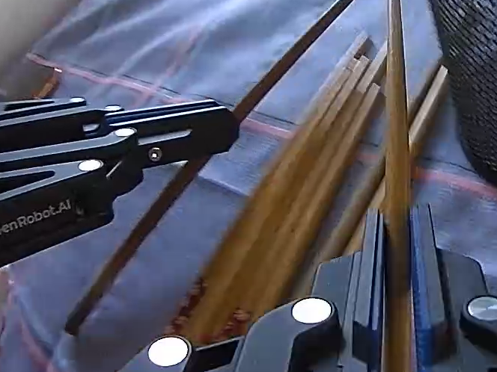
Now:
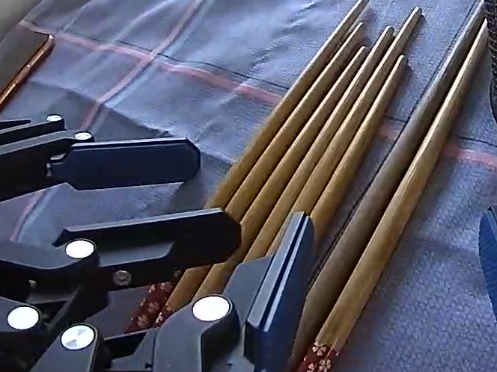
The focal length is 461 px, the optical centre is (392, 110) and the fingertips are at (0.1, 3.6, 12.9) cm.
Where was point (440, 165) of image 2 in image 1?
[409, 186]
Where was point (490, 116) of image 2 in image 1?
[455, 139]
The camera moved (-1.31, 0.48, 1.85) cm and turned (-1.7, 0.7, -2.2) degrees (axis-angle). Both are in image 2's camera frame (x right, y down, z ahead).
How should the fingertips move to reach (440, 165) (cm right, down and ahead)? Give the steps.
Match in image 1: (409, 186)
Lens distortion: small
With the camera's turn undone = (409, 186) rotated by (1.7, -0.7, 2.2) degrees = (401, 172)
Disparity in x = 401 - 440 = -39 px
Pixels from centre = 401 - 392 = 9 px
Depth = (focal length * move right - pixels from centre * move ahead) / disparity = (461 * (-1.31) - 9 * 1.85) / (-39) = (-603.91 - 16.65) / (-39) = -620.56 / (-39) = 15.9 cm
Right of the camera = (x - centre x) * depth / focal length = (440 - 392) * 15.9 / 461 = 1.7 cm
Down from the camera = (y - centre y) * depth / focal length = (165 - 110) * 15.9 / 461 = 1.9 cm
From the fingertips = (right, down, depth) - fingertips = (1.7, 1.9, 15.9) - (0.1, 3.6, 12.9) = (1.6, -1.7, 3.0) cm
Between the fingers? no
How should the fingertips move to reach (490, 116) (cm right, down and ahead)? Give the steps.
Match in image 1: (455, 139)
Lens distortion: small
With the camera's turn undone = (455, 139) rotated by (1.7, -0.7, 2.2) degrees = (448, 128)
Disparity in x = 448 - 490 = -42 px
Pixels from centre = 448 - 392 = 56 px
Depth = (focal length * move right - pixels from centre * move ahead) / disparity = (461 * (-1.31) - 56 * 1.85) / (-42) = (-603.91 - 103.6) / (-42) = -707.51 / (-42) = 16.8 cm
Right of the camera = (x - centre x) * depth / focal length = (490 - 392) * 16.8 / 461 = 3.6 cm
Down from the camera = (y - centre y) * depth / focal length = (116 - 110) * 16.8 / 461 = 0.2 cm
From the fingertips = (right, down, depth) - fingertips = (3.6, 0.2, 16.8) - (0.1, 3.6, 12.9) = (3.5, -3.4, 3.9) cm
Between the fingers? no
